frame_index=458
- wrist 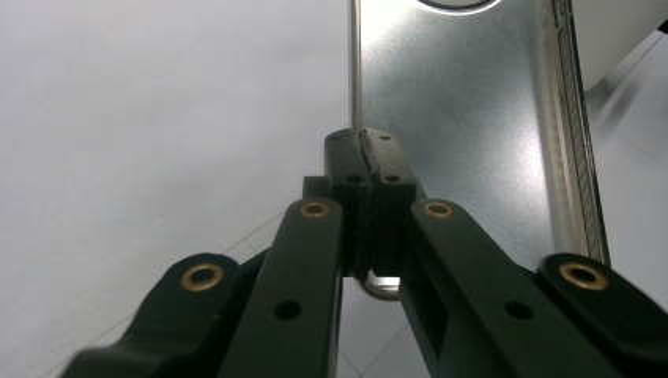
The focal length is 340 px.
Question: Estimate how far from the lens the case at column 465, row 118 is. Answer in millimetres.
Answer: Its depth is about 142 millimeters.

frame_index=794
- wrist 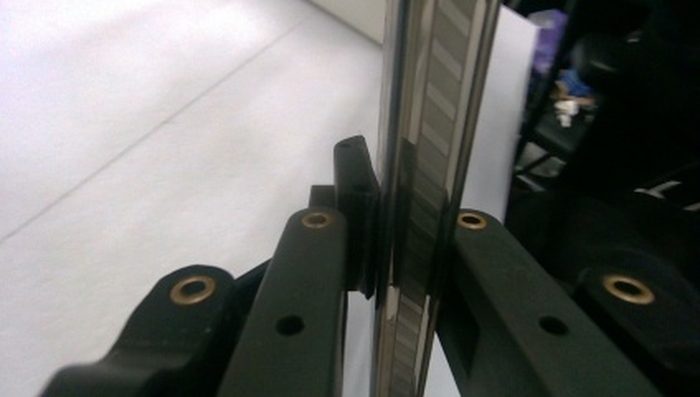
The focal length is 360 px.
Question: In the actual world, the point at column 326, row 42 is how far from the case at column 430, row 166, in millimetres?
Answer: ~252 millimeters

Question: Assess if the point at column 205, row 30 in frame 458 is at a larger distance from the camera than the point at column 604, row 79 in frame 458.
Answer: No

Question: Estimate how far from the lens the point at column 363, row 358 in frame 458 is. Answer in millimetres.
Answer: Somewhere near 167 millimeters.

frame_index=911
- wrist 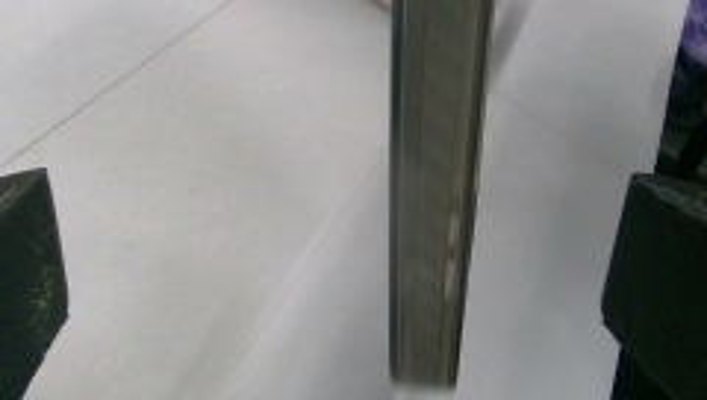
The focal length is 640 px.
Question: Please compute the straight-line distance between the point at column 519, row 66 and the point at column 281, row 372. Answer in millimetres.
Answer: About 219 millimeters, straight-line.

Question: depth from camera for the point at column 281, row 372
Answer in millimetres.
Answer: 176 millimeters, roughly.

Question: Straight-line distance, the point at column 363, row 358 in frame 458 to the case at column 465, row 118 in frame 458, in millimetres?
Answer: roughly 122 millimeters

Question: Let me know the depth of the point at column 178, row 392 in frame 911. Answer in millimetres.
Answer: It's roughly 161 millimeters from the lens.

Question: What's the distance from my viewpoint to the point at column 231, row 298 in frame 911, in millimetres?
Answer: It's about 185 millimeters away.

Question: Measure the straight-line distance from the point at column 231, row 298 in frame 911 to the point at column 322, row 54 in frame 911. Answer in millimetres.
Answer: 132 millimeters

